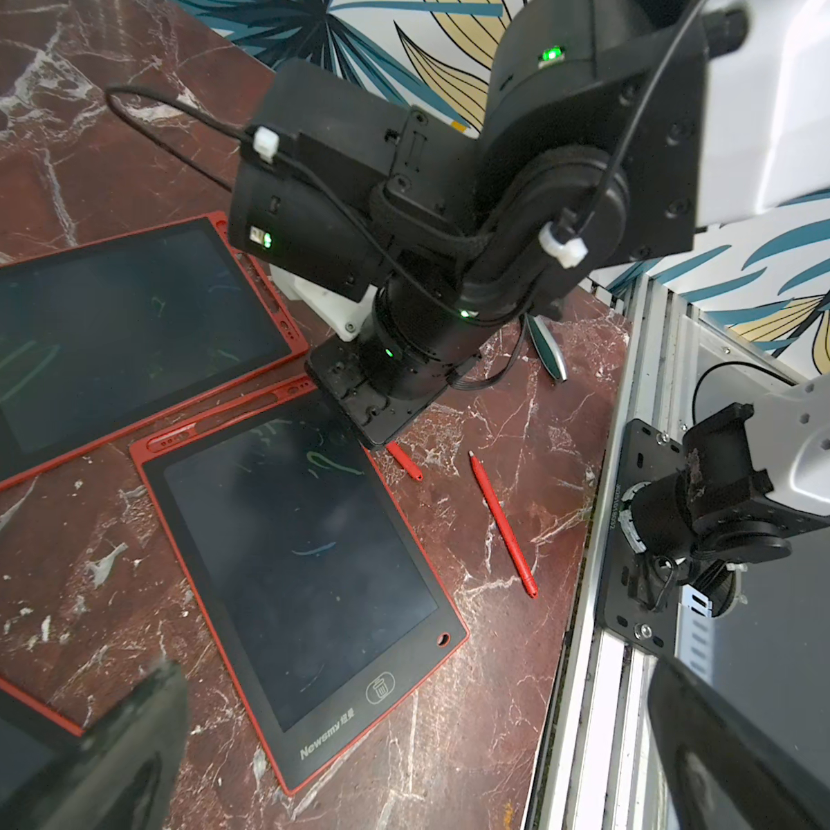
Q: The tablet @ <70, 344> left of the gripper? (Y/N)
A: Y
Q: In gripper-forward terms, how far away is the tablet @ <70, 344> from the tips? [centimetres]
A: Around 24.3 cm
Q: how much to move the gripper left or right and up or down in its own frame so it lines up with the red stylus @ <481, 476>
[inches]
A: 2.1 in right, 5.2 in down
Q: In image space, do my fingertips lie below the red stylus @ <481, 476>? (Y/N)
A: Y
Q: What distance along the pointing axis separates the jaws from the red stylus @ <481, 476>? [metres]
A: Around 0.263 m
